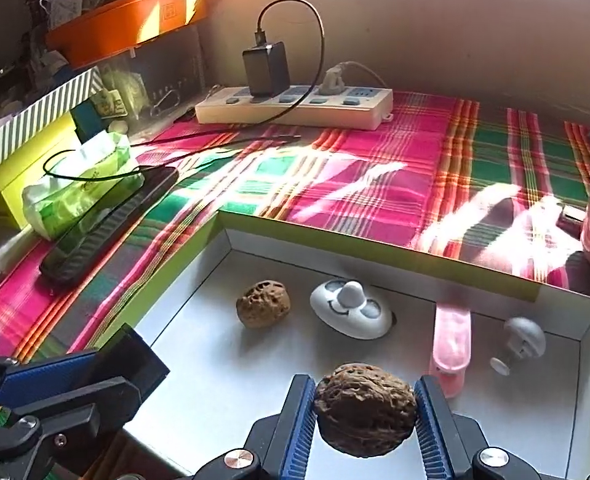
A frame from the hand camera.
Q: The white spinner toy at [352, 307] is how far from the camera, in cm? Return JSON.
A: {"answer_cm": 18.5}
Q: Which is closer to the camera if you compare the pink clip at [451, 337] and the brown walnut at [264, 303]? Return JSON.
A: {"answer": "pink clip"}
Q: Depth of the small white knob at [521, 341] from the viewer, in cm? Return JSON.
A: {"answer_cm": 15.1}
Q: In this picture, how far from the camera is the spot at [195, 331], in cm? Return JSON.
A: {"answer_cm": 22.0}
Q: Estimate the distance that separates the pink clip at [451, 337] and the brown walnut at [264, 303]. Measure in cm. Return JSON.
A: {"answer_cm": 9.7}
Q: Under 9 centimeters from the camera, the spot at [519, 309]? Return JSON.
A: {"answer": false}
